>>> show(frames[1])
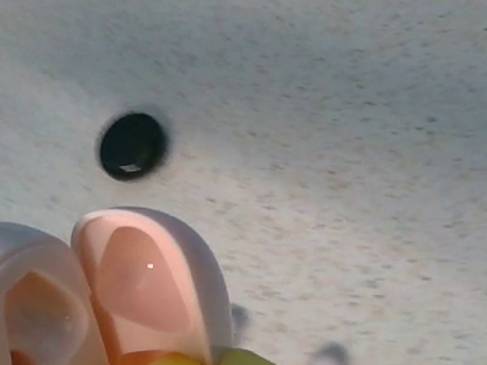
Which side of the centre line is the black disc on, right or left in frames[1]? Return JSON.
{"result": "left"}
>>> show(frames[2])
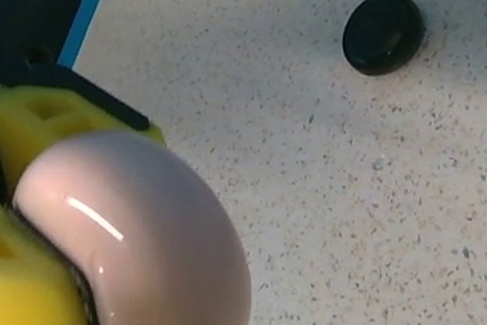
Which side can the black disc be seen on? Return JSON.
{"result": "right"}
